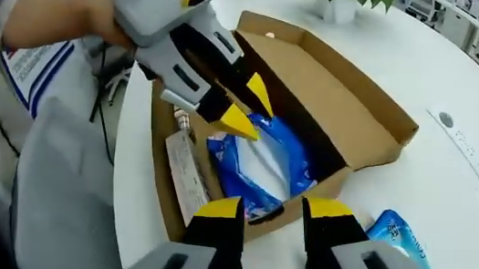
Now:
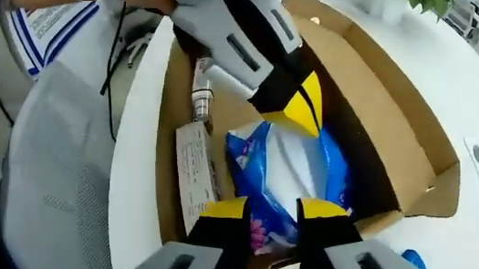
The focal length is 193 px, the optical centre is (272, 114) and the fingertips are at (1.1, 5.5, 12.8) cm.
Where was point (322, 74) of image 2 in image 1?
[274, 78]
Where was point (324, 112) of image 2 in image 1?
[274, 106]
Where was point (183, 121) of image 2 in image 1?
[170, 132]
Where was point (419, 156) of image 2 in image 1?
[379, 132]
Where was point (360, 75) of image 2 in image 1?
[318, 77]
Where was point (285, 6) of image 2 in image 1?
[241, 28]
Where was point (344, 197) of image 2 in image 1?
[308, 173]
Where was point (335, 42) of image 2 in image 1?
[290, 51]
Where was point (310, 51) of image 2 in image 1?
[261, 62]
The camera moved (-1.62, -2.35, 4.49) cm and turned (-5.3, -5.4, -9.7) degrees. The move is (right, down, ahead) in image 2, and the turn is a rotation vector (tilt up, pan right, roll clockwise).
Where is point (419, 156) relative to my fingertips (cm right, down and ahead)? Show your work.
Same point in image 1: (379, 132)
Lens distortion: too large to triangulate
Depth by eye ≈ 17.2 cm
Right of the camera ≈ 17.1 cm
Down from the camera ≈ 4.9 cm
Offset = (right, down, depth) - fingertips = (17.1, 4.9, 17.2) - (1.1, 5.5, 12.8) = (16.0, -0.6, 4.4) cm
Would closing now pinch that exact spot? no
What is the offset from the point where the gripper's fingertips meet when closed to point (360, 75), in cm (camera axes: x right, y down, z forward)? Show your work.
Same point in image 1: (318, 77)
Lens distortion: too large to triangulate
Depth by eye ≈ 22.6 cm
Right of the camera ≈ 11.4 cm
Down from the camera ≈ -5.0 cm
Offset = (right, down, depth) - fingertips = (11.4, -5.0, 22.6) - (1.1, 5.5, 12.8) = (10.3, -10.5, 9.8) cm
Would closing now pinch that exact spot? no
